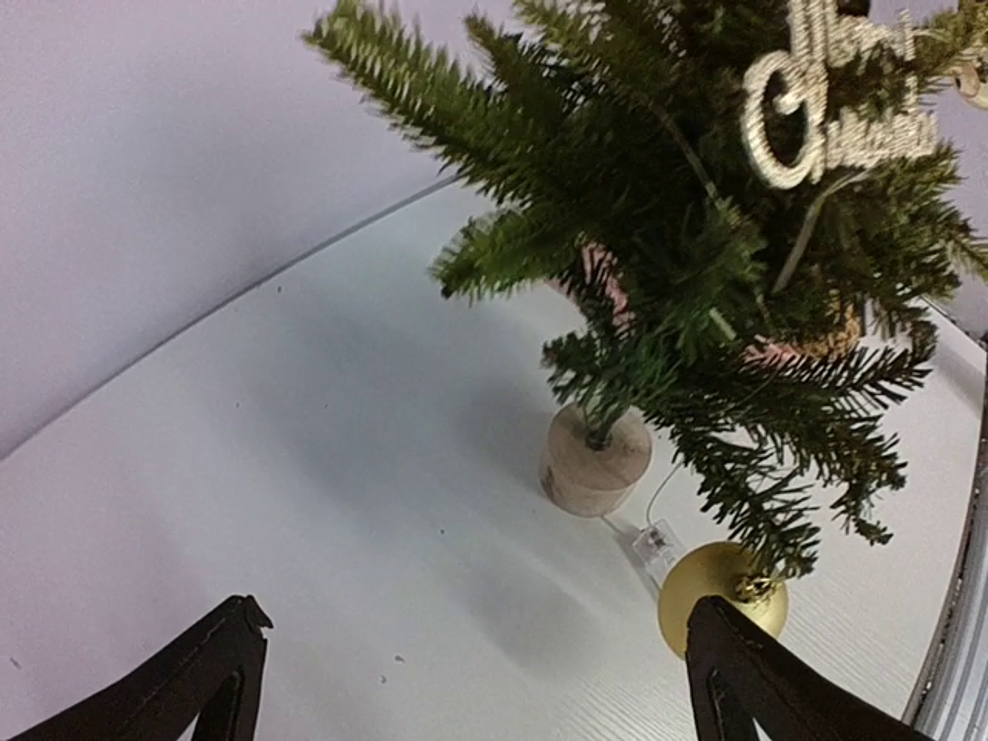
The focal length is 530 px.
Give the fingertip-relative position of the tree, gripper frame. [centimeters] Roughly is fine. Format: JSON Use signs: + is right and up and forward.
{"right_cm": 3, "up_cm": 9, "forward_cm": 8}
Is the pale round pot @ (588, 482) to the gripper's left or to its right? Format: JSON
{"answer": "right"}
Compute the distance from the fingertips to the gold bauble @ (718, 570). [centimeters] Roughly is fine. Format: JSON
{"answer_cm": 12}
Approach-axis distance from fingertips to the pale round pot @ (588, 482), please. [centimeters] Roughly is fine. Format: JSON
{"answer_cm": 21}
